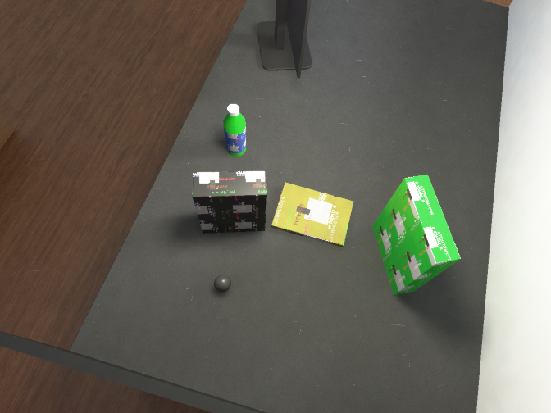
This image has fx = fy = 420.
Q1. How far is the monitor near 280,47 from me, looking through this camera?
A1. I'd estimate 1.404 metres.

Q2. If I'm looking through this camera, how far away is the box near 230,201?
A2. It's about 0.963 metres away.

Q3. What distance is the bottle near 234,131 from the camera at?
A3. 1.127 metres, roughly.

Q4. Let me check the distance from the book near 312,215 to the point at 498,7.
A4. The distance is about 1.197 metres.

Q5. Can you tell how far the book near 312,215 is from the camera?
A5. 1.153 metres or so.

